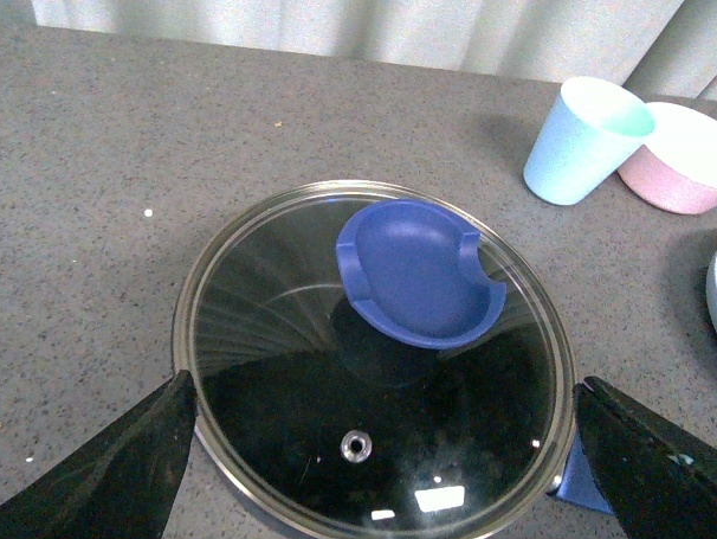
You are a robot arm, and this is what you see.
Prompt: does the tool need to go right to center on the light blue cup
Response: Yep.

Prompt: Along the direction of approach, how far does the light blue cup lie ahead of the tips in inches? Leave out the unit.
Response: 10.6

